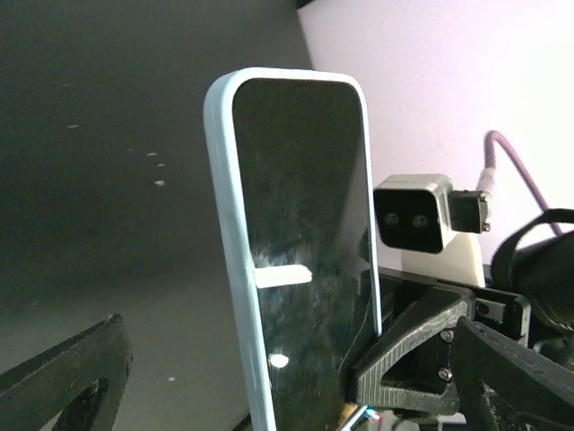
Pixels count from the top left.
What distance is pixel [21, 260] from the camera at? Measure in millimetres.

About 205 millimetres.

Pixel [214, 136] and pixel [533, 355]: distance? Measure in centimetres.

About 9.4 centimetres.

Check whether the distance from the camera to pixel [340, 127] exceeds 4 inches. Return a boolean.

True

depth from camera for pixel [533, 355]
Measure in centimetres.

About 7.1 centimetres.

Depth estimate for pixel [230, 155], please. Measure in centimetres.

About 10.3 centimetres.

